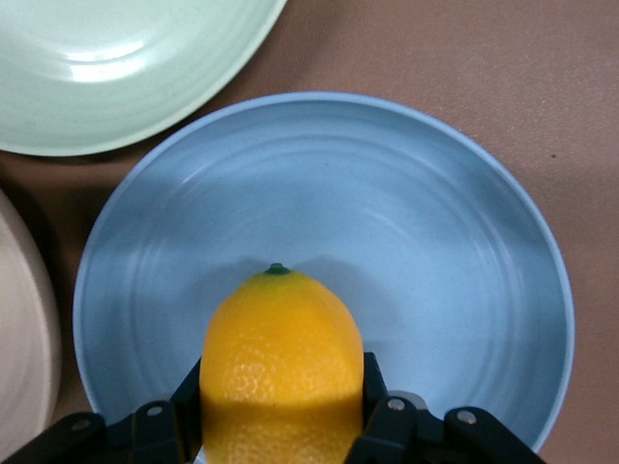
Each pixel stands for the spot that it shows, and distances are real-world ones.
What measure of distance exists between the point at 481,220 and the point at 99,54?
164 mm

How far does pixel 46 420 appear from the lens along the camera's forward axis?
0.155 metres

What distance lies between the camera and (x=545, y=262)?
0.144m

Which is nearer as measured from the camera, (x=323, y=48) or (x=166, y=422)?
(x=166, y=422)

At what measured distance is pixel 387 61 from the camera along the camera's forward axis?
5.90 inches

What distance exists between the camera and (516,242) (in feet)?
0.476

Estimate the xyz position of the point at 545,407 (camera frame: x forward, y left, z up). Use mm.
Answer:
(147, -93, -69)

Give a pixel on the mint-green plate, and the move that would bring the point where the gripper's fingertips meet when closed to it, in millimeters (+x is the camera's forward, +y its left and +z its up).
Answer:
[116,57], offset (-18, 66, 129)

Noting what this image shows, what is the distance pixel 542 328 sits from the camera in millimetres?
147

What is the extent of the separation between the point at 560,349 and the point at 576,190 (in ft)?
0.215

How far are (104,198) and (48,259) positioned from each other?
0.141 ft

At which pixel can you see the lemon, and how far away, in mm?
[280,357], 110 mm

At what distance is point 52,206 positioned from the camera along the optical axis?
171mm

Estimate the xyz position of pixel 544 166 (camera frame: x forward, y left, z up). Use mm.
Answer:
(154, -96, 28)

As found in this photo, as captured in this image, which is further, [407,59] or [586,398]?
[586,398]

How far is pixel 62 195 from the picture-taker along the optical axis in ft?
0.556

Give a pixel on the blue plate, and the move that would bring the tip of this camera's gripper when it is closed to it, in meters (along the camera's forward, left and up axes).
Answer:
[435, 242], offset (-0.012, -0.061, 0.056)

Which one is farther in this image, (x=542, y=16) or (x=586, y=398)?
(x=586, y=398)

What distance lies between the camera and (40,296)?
14.5cm

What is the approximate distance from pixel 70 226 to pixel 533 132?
8.16 inches
